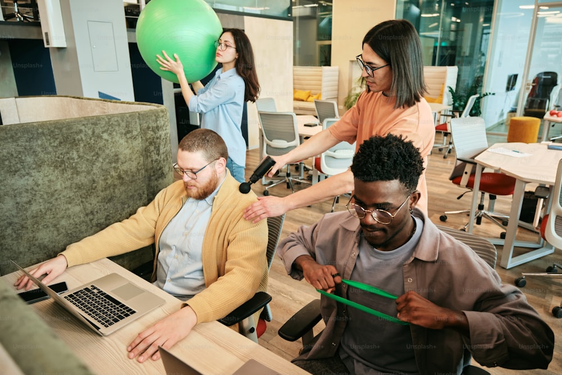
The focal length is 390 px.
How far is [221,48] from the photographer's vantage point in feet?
7.51

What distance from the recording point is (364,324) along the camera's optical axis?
126 centimetres

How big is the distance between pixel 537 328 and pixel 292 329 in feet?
2.36

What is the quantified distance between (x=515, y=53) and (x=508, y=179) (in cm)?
524

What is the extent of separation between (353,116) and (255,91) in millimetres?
1115

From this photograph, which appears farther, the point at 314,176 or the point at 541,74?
the point at 541,74

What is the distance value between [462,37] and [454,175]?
5701 millimetres

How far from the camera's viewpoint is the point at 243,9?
6.16 meters

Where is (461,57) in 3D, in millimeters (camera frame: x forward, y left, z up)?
(8211, -3831, 2765)

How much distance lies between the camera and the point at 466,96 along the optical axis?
7.89m

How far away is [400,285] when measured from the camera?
3.88 feet

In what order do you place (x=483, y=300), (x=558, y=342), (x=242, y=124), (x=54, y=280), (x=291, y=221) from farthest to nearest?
(x=242, y=124), (x=291, y=221), (x=558, y=342), (x=54, y=280), (x=483, y=300)

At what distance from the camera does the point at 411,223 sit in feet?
3.91

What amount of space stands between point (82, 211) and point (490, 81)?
836cm

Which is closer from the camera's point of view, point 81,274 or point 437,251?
point 437,251

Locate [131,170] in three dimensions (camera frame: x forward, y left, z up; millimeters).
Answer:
(1800, 694, 78)

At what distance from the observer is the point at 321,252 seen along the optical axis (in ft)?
4.63

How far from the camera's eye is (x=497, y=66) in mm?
7746

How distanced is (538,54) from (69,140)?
27.3 feet

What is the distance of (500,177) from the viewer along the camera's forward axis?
12.0 ft

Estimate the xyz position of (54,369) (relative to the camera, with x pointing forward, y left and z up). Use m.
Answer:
(0.33, 0.20, -0.16)

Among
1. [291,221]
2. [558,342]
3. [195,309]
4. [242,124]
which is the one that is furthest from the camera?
[242,124]
